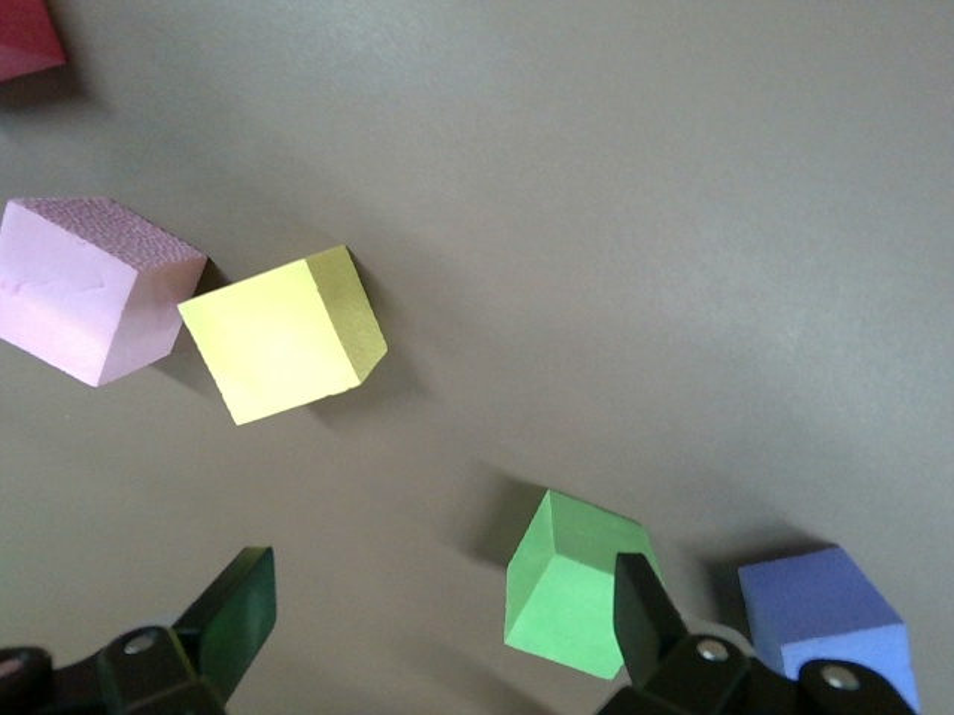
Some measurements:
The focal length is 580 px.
When the green block at column 561, row 569 and the purple block at column 813, row 607 are compared, the object closer to the robot's fingertips is the green block.
Of the yellow block at column 289, row 335 and the pink block at column 94, row 279, the object located farther from the end-effector's fingertips is the pink block.
